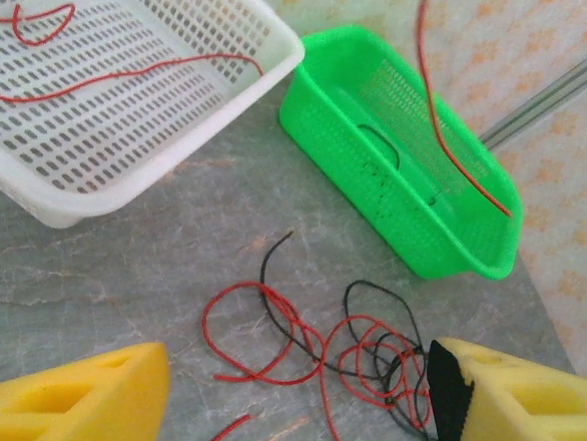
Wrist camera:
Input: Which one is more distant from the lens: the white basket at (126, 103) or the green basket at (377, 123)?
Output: the green basket
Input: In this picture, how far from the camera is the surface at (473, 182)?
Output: 18.3 inches
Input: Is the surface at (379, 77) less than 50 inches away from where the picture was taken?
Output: yes
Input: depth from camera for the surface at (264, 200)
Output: 17.3 inches
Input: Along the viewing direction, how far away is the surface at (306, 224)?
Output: 18.0 inches
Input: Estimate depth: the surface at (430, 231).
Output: 17.7 inches
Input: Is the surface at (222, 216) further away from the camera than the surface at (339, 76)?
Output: no
